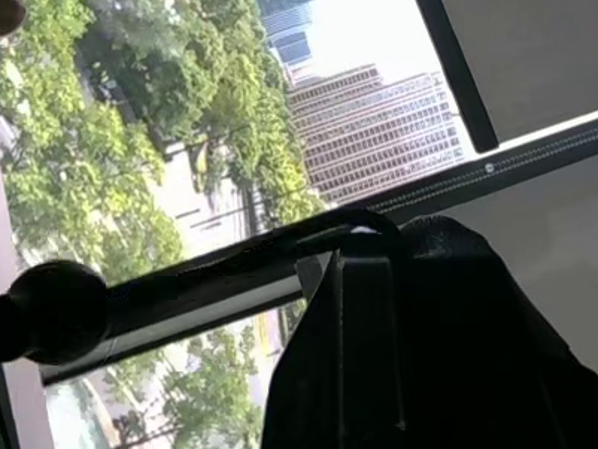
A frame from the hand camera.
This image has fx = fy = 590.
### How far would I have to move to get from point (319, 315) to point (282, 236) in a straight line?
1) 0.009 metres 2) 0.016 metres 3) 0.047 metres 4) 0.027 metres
4)

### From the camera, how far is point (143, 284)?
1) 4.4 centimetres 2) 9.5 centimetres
2)

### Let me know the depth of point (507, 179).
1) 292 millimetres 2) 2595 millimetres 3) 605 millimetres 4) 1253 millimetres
3)

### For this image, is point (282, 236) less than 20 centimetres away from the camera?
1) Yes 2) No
1)

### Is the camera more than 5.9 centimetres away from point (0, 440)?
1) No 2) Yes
2)

